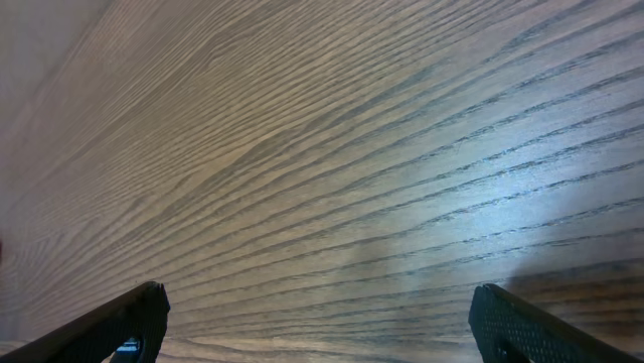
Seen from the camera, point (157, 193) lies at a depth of 28.0cm.
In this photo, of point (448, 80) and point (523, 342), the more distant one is point (448, 80).
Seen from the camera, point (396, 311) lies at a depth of 15.1cm.
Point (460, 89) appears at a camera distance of 14.5cm.
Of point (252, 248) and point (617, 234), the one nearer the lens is point (617, 234).
